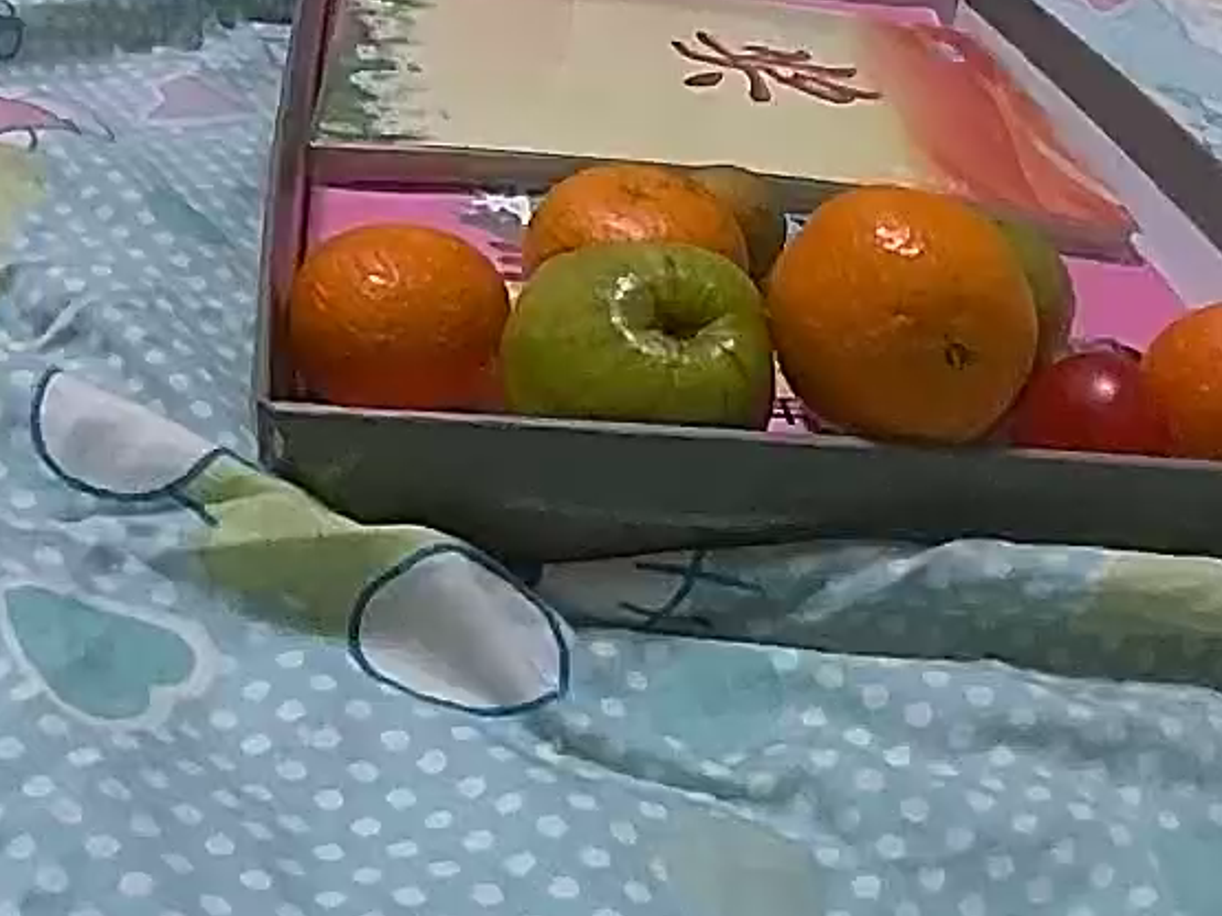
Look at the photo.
<question>How long is it, the green oval fruit located at (617, 326)? Report lengths in cm. Reply in plain English.</question>
<answer>Roughly 3.8 centimetres.</answer>
<question>Camera distance of the red cherry tomato? Report lengths in cm. Reply in plain English.</question>
<answer>Maybe 21.8 centimetres.</answer>
